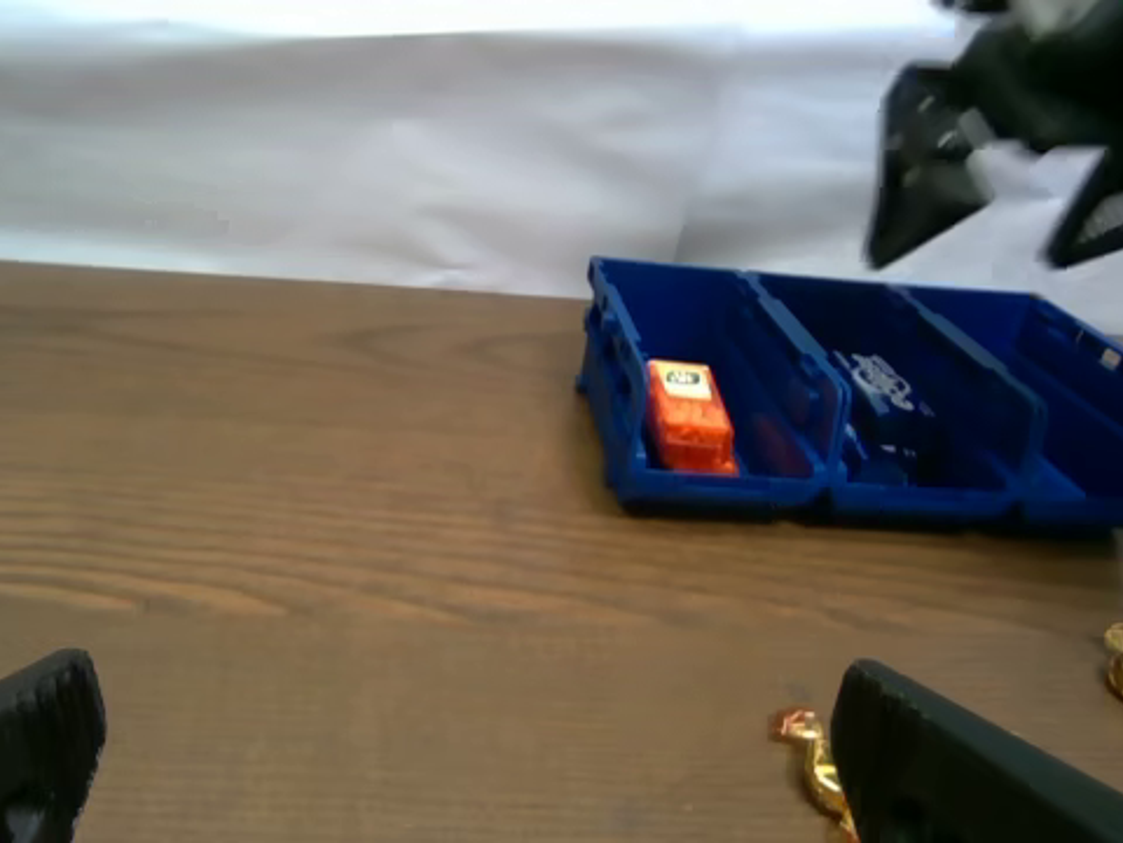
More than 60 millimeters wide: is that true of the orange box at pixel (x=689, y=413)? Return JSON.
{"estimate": false}
